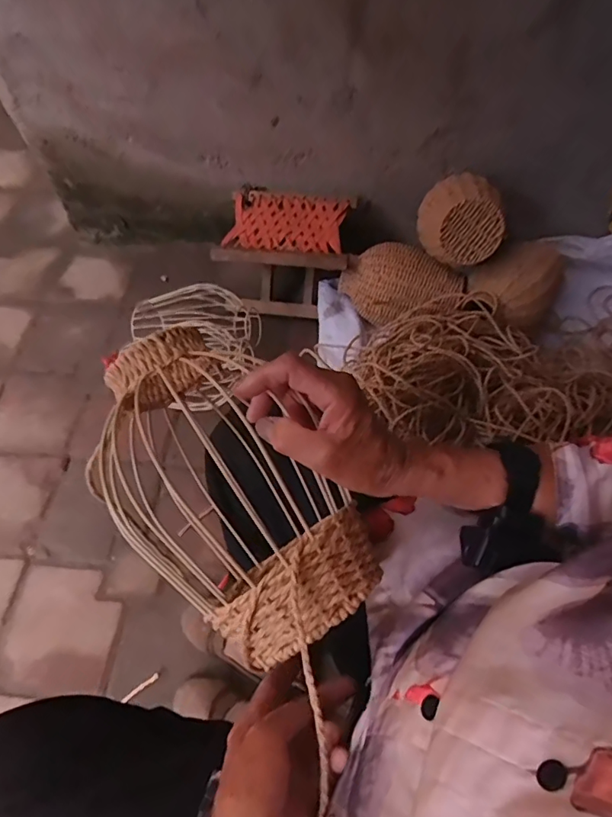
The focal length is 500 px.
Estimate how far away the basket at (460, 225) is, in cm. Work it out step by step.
Opposite edges: (461, 172), (460, 268)
True size ≈ 19.5 cm
Size in the image = sqrt((461 - 460)^2 + (268 - 172)^2) = 96 px
Distance from the camera = focal length * true size / size in the image = 500 * 19.5 / 96 = 101.6 cm
